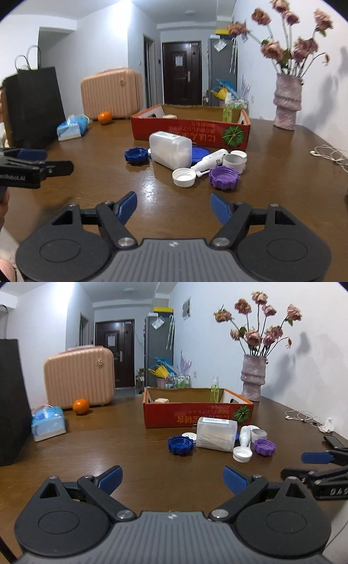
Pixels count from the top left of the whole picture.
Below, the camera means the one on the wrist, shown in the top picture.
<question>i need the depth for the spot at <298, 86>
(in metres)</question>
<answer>0.473</answer>
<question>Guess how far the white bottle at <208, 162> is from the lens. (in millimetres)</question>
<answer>309</answer>
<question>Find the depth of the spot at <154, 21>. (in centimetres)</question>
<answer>333.3</answer>
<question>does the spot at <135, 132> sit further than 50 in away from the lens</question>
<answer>Nope.</answer>
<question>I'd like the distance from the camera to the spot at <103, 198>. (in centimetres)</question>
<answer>25.0</answer>
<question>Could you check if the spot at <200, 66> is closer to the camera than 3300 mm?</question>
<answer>Nope.</answer>
